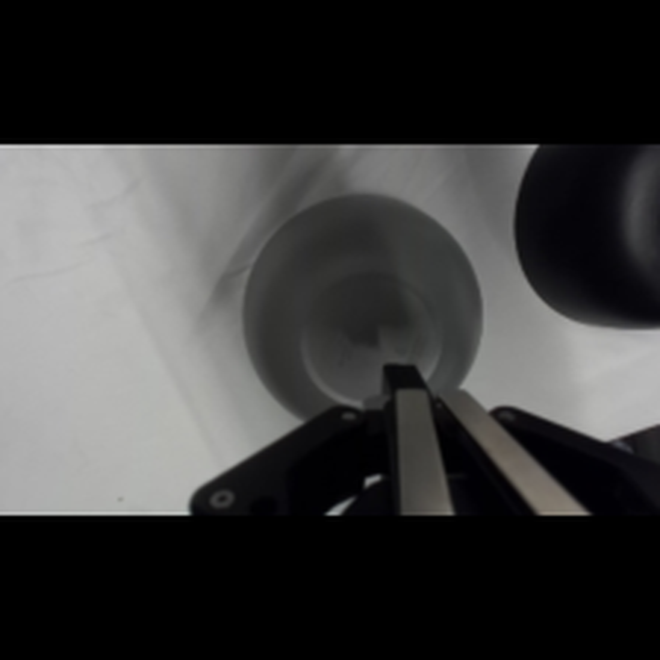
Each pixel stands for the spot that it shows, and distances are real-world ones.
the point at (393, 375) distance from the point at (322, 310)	9 centimeters
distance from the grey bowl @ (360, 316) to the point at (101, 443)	24 centimeters
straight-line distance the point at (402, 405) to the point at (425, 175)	20 centimeters
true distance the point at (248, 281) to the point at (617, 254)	24 centimeters
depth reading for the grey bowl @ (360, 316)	21 centimeters
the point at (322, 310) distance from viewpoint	21 centimeters
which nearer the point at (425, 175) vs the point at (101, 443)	The point at (425, 175)
